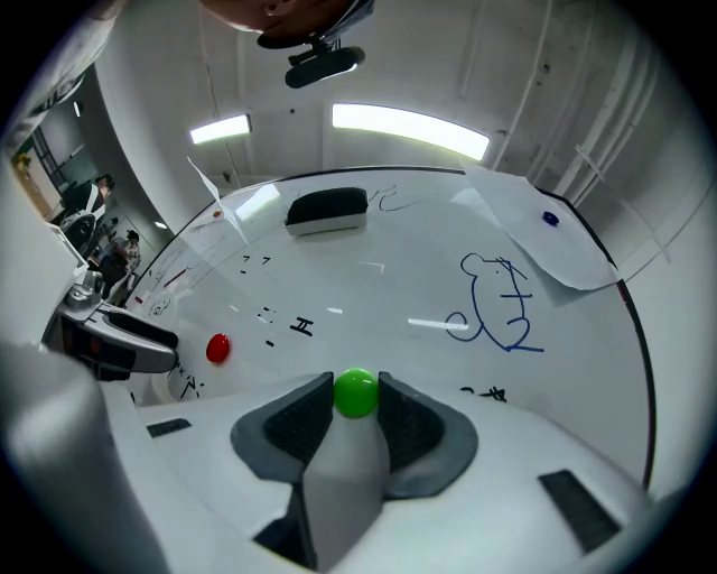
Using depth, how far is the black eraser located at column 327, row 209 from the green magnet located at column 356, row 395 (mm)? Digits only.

200

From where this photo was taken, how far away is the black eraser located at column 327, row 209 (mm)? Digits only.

199

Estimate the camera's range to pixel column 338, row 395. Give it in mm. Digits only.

108

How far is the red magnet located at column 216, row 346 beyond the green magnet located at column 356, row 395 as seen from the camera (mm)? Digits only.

26

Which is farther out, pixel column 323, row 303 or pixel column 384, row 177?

pixel column 384, row 177

